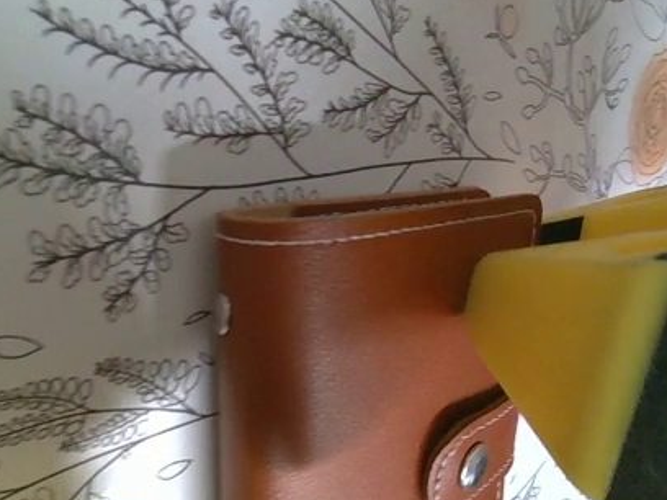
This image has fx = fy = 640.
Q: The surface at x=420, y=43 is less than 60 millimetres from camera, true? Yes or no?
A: no
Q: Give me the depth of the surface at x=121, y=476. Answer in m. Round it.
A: It's about 0.10 metres away.
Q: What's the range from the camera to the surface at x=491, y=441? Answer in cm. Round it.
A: 13 centimetres, roughly.
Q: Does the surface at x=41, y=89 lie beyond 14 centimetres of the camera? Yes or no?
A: no
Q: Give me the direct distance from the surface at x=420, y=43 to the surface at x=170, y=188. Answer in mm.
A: Around 61 millimetres, point to point.
